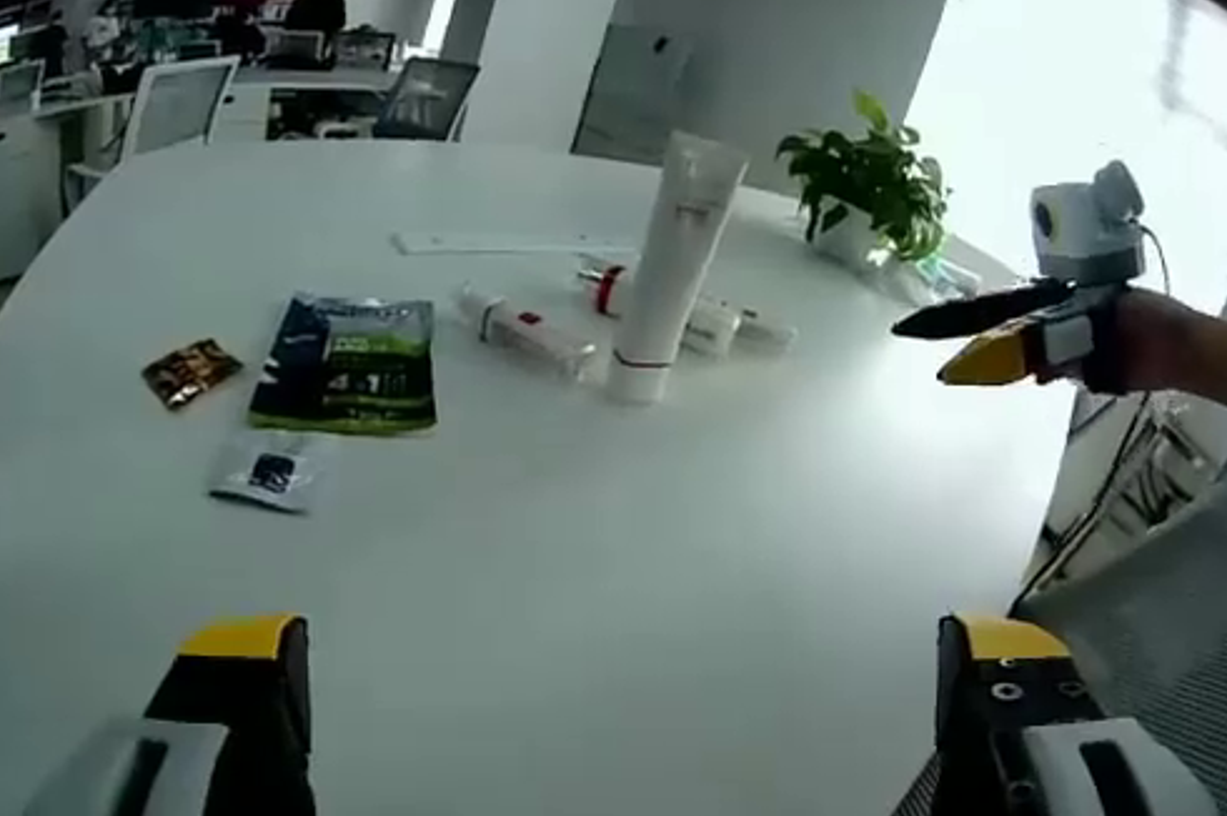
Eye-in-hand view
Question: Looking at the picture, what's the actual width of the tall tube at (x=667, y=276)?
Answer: It's about 4.3 cm across.

